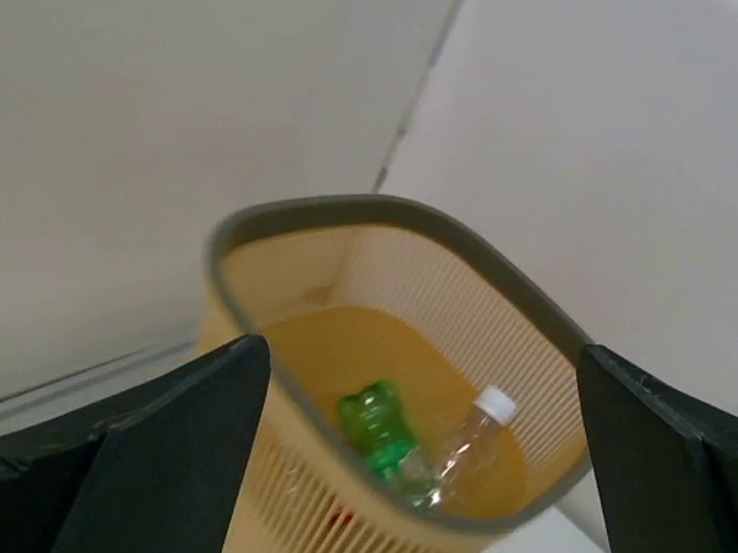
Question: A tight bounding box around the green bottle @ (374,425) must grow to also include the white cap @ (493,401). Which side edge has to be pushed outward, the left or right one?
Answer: right

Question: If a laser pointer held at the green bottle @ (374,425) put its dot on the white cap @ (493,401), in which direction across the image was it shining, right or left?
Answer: right

